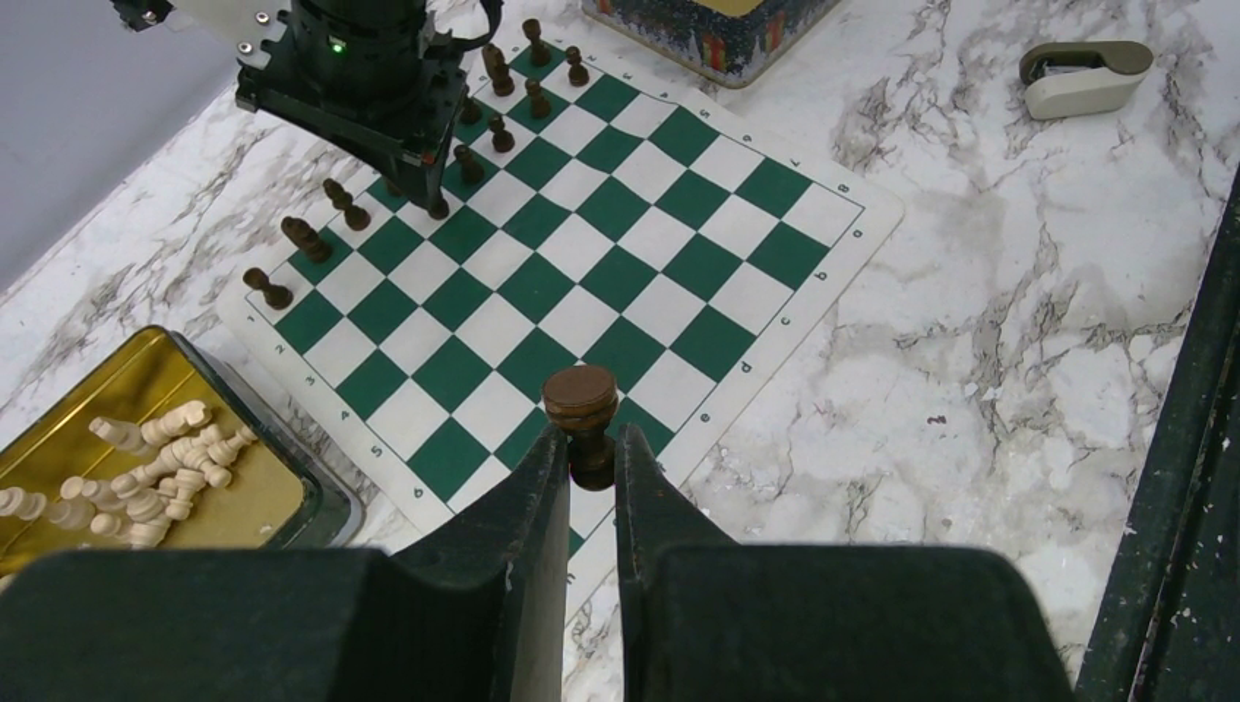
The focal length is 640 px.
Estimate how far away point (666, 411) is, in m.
0.35
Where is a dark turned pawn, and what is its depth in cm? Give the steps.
Position in the image: (579, 391)
Opposite edges: (573, 366), (601, 489)
Span in the image = sqrt((601 - 573)^2 + (489 - 366)^2) = 126 px
True span ≈ 2.8 cm
Depth = focal length * true span / span in the image = 640 * 2.8 / 126 = 14.2 cm
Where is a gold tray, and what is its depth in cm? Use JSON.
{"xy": [148, 379], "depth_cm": 39.1}
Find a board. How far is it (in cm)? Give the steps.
Position in the image: (657, 242)
Opposite edges: (364, 471), (734, 115)
Span in the image = sqrt((734 - 364)^2 + (471 - 115)^2) = 513 px
True span ≈ 33.3 cm
Depth = focal length * true span / span in the image = 640 * 33.3 / 513 = 41.5 cm
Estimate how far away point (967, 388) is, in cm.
33.6
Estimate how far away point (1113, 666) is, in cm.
27.5
